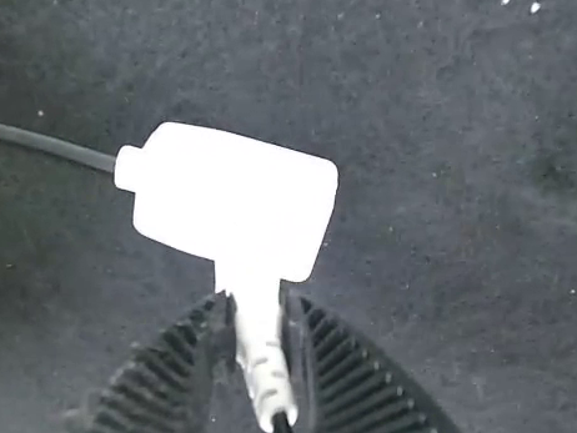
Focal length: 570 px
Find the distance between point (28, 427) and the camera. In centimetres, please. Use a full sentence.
Point (28, 427) has a depth from the camera of 21.0 centimetres.
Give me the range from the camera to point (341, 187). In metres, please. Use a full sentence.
The camera sees point (341, 187) at a depth of 0.155 metres.
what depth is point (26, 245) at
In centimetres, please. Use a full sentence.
From where the picture was taken, point (26, 245) is about 17.2 centimetres away.
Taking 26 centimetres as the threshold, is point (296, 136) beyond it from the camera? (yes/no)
no
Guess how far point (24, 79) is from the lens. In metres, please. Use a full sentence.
The camera sees point (24, 79) at a depth of 0.148 metres.
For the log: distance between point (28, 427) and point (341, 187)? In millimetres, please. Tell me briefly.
Straight-line distance, point (28, 427) to point (341, 187): 151 millimetres.
